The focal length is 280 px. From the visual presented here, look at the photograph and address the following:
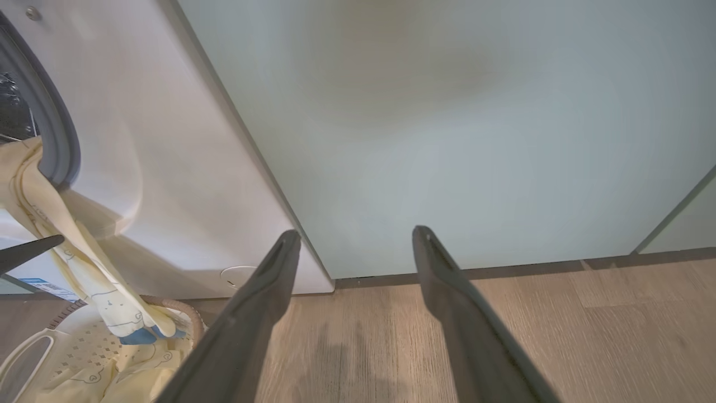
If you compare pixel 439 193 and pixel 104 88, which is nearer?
pixel 104 88

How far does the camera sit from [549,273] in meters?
0.447

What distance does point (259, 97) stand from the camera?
0.193 m

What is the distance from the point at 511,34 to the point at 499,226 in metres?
0.211

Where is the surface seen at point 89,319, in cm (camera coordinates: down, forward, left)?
(18.6, 40.9, 42.3)

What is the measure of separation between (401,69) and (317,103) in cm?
6.3

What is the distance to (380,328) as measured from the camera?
1.421ft

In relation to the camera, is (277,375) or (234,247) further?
(277,375)

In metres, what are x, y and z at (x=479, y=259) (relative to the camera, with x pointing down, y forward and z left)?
(0.079, 0.372, -0.166)

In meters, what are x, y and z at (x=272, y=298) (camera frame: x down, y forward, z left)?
(0.028, 0.078, 0.024)

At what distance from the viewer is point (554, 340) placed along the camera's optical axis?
0.385 meters

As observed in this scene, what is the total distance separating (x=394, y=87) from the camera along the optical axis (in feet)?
0.614

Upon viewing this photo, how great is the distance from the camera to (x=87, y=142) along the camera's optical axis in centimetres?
24.9

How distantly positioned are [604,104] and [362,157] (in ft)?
0.613

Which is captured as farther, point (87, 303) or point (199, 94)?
point (87, 303)

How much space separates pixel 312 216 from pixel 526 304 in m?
0.366

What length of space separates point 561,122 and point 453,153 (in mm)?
83

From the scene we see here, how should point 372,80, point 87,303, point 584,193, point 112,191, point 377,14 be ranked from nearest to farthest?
1. point 377,14
2. point 372,80
3. point 584,193
4. point 112,191
5. point 87,303

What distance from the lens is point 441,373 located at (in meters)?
0.385

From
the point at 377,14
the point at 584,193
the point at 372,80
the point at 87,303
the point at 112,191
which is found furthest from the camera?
the point at 87,303

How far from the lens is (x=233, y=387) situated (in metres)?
0.056

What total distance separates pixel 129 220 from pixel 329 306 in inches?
12.30

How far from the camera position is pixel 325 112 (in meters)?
0.202
